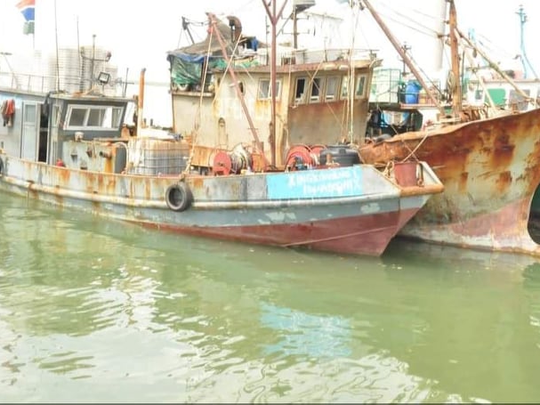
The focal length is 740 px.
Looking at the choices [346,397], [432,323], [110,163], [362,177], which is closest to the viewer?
[346,397]

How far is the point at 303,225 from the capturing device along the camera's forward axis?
14.5 meters

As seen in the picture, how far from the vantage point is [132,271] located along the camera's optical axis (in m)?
13.1

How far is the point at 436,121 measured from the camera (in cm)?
1517

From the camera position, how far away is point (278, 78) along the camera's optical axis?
16.5 metres

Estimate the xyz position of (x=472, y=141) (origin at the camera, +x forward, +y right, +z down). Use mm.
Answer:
(14664, 4079, -1218)

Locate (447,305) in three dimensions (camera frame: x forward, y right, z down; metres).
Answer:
(11.17, 2.71, 1.58)

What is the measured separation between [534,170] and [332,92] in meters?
4.90

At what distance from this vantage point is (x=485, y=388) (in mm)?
7813

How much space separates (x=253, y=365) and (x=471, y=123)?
7.94m

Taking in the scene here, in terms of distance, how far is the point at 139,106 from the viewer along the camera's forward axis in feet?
62.6

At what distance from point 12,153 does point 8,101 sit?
4.96 feet

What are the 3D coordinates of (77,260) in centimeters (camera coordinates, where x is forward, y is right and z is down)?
(1392, -355, 107)

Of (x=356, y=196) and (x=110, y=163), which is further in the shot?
(x=110, y=163)

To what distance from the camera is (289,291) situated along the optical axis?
11775 mm

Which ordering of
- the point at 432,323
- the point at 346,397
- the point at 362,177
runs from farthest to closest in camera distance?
the point at 362,177, the point at 432,323, the point at 346,397

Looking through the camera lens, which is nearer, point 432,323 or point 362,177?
point 432,323

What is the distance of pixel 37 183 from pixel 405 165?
11.0m

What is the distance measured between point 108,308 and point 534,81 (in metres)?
16.1

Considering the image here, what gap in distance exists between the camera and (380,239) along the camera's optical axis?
1414 centimetres

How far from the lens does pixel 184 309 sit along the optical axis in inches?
425

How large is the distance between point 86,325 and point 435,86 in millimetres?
11251
